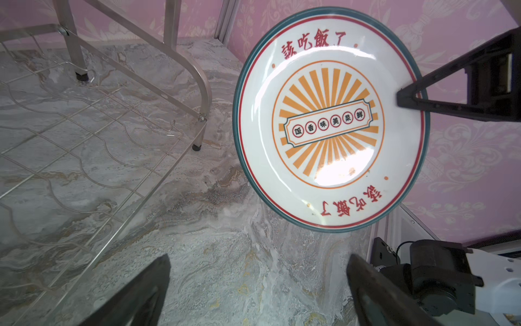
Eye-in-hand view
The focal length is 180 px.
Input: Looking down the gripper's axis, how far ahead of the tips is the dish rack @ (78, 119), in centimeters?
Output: approx. 22.4 cm
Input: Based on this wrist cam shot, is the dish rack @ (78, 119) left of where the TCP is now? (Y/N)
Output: Y
